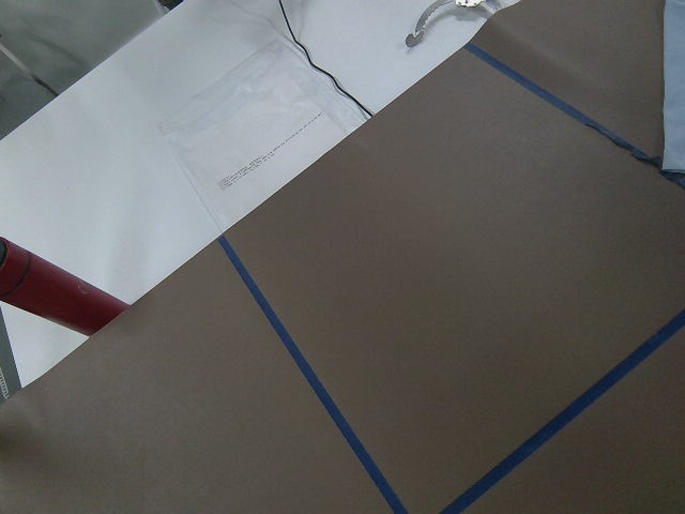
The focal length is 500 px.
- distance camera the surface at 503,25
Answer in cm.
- Depth: 63.4 centimeters.
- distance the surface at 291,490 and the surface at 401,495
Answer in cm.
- My estimate is 10.4 centimeters.
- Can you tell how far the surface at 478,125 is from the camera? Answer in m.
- Close to 0.579 meters.
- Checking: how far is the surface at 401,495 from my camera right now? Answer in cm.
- The camera is 43.6 centimeters from the surface at 401,495.
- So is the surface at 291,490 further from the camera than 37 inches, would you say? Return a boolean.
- False
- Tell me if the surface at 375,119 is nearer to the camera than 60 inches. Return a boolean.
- True
